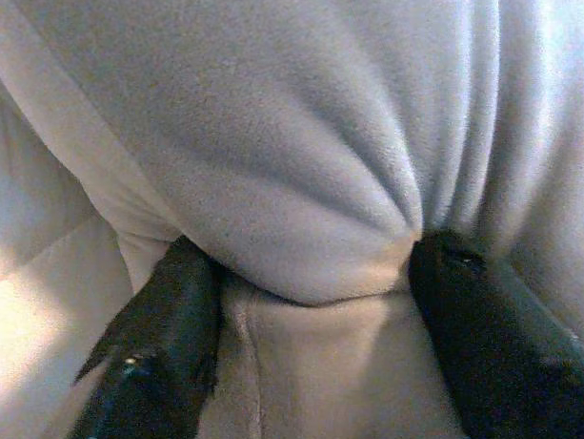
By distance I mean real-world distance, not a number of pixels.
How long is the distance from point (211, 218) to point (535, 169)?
69 millimetres

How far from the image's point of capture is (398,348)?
81 mm

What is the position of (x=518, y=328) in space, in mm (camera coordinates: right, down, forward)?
(35, 17, 61)

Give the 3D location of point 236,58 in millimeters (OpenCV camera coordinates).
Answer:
(-8, -24, 59)

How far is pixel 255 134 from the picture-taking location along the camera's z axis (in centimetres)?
6.3

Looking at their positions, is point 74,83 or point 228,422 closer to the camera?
point 74,83

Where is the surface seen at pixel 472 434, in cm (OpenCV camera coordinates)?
(3.2, 3.9, 7.0)

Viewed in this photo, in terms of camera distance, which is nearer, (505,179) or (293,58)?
(293,58)

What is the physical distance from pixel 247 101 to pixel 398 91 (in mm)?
27

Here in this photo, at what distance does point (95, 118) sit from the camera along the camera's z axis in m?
0.064

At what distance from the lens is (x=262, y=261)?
0.077 meters

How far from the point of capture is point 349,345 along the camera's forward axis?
3.12 inches

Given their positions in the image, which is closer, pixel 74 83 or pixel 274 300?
pixel 74 83

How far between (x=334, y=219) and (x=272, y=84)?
0.091 feet

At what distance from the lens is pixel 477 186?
8.4 cm

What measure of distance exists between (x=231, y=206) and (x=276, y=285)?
0.021 metres

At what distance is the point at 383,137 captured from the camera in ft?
0.230

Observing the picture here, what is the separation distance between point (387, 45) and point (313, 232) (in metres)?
0.035

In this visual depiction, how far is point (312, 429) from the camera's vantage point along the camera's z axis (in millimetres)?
75

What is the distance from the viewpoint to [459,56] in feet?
0.226
